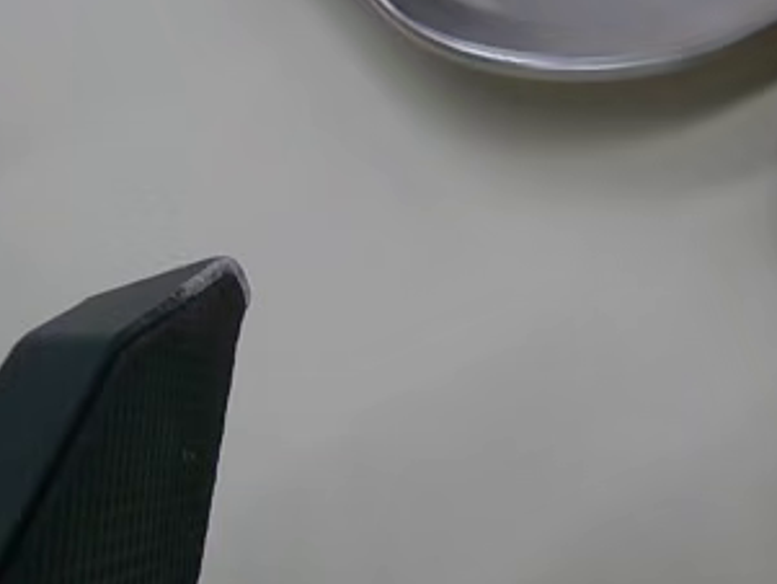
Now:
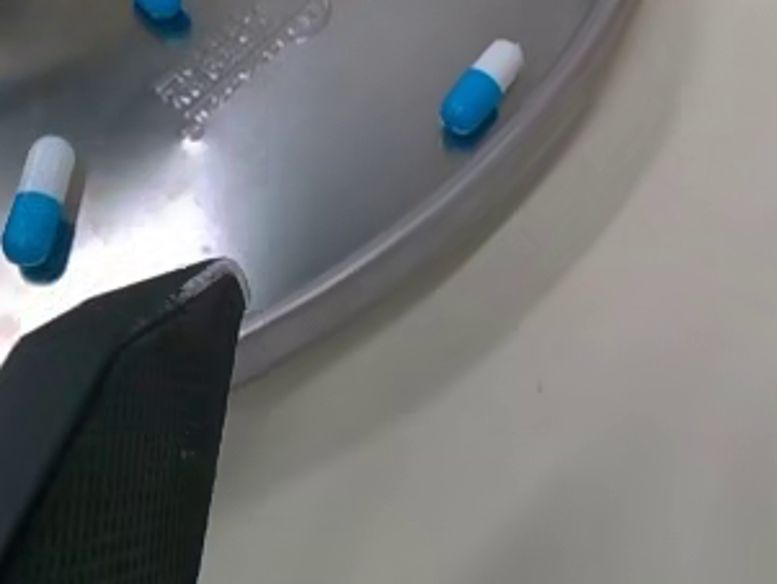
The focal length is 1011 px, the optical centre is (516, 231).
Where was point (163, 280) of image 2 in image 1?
on the gripper
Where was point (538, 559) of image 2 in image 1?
out of view
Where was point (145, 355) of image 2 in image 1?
on the gripper
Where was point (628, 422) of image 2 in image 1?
out of view
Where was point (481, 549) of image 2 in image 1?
out of view
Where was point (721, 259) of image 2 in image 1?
out of view
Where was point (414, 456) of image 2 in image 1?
out of view
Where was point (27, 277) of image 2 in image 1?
out of view
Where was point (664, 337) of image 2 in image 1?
out of view
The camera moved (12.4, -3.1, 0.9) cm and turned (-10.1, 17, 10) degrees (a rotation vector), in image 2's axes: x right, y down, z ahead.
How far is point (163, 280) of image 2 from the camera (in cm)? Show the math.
Same point in image 1: it moves with the camera, so can't triangulate
Depth ≈ 9.0 cm
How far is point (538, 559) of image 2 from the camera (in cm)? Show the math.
Same point in image 1: out of view, so can't triangulate
Depth ≈ 14.4 cm
